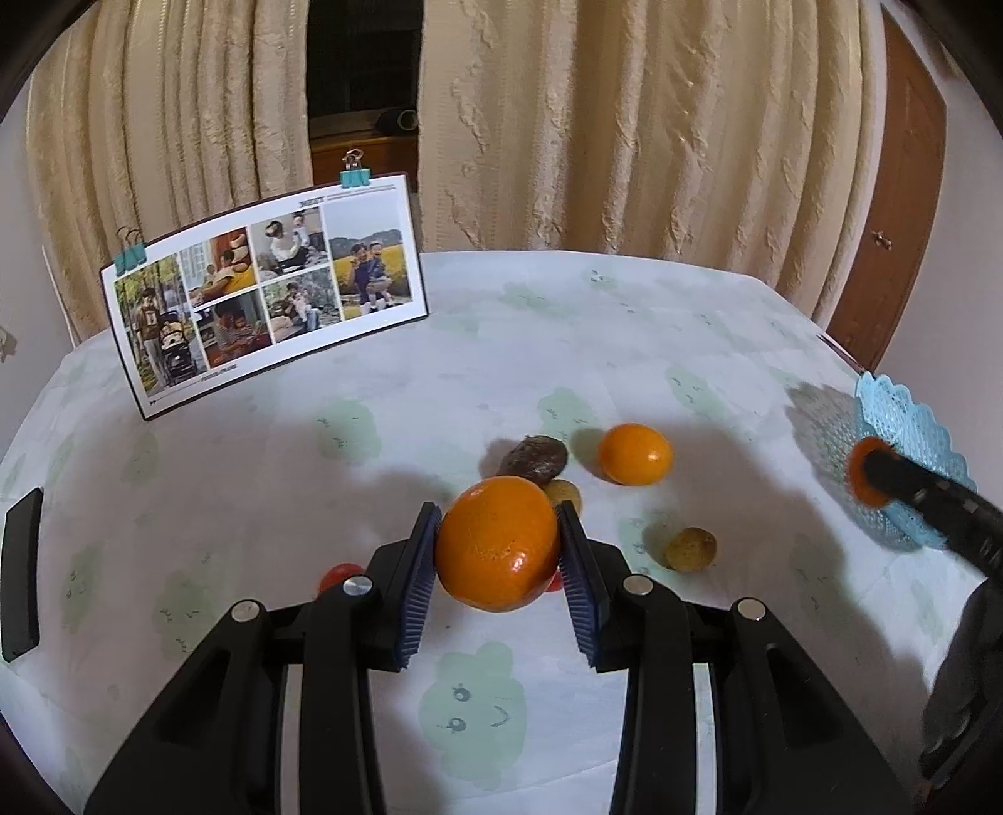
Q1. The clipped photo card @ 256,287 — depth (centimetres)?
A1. Somewhere near 26.1 centimetres.

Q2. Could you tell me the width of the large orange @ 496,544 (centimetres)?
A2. The large orange @ 496,544: about 3.3 centimetres.

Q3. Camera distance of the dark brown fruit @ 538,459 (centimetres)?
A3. Around 19.7 centimetres.

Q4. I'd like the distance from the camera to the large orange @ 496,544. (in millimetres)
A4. Estimated at 94 millimetres.

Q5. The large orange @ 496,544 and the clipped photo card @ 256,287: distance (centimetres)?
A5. Close to 29.3 centimetres.

